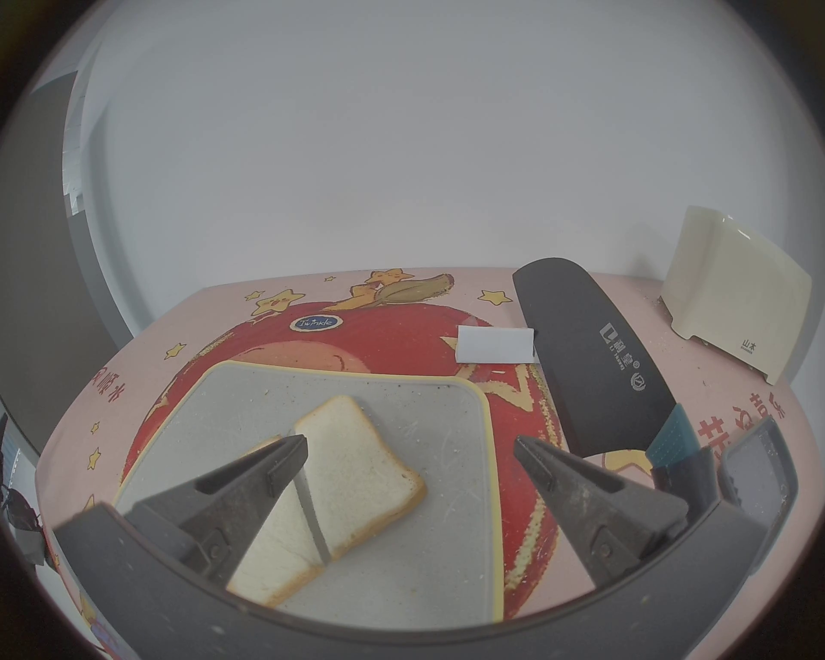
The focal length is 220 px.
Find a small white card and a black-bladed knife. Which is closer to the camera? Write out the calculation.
Small white card: pixel (495, 344), depth ≈ 16.3 cm
Black-bladed knife: pixel (593, 352), depth ≈ 10.6 cm
Depths: 10.6 < 16.3
Closer to the camera: black-bladed knife
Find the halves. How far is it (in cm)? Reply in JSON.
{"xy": [356, 468], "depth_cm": 10.8}
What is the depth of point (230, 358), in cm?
19.9
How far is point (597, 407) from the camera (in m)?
0.096
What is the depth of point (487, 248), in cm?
34.5
